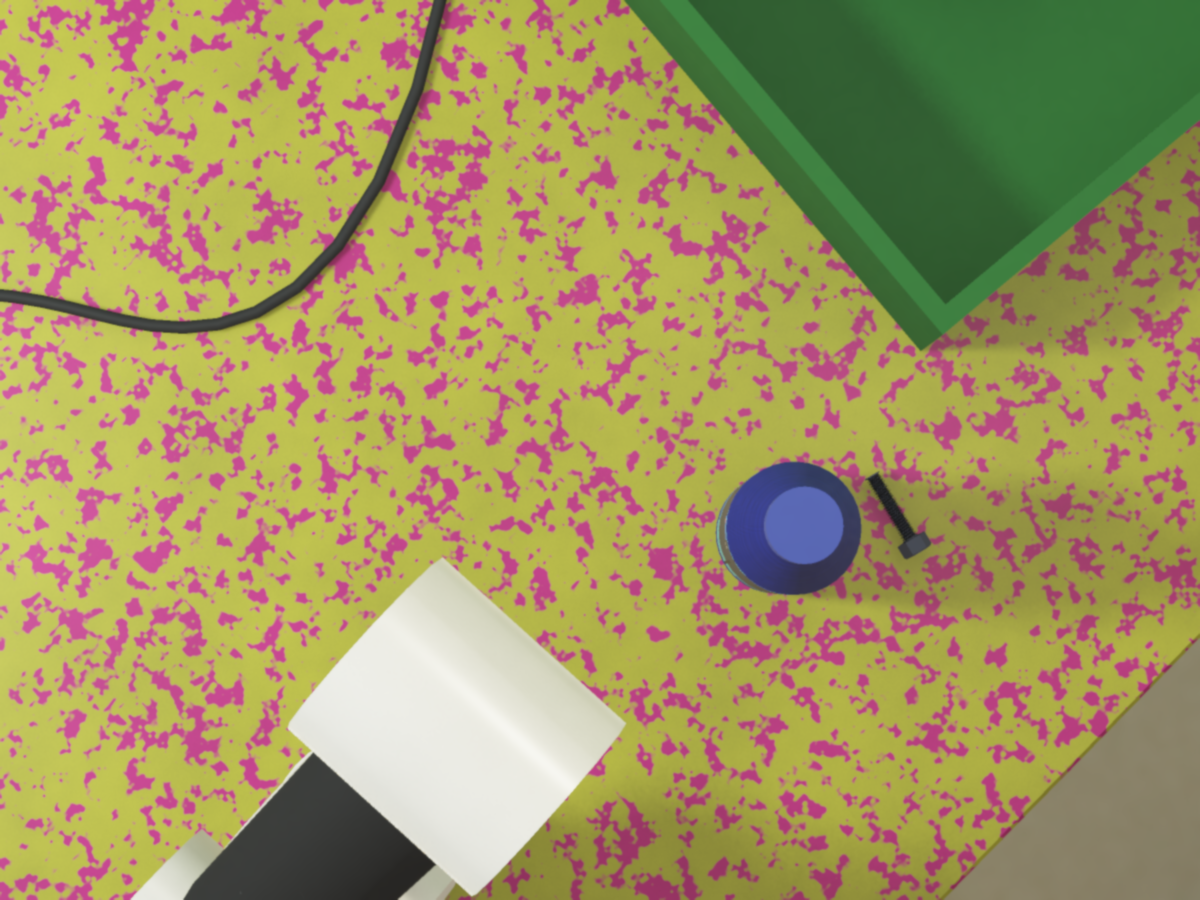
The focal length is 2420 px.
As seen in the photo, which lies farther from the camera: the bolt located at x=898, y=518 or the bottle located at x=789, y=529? The bolt
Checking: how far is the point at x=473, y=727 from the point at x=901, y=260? Roughly 43 cm
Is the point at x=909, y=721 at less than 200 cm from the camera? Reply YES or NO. YES
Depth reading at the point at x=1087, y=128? Roughly 111 cm
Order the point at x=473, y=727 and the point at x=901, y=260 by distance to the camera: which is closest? The point at x=473, y=727
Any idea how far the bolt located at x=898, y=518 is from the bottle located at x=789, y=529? Roughly 17 cm
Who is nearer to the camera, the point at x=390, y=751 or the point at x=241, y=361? The point at x=390, y=751
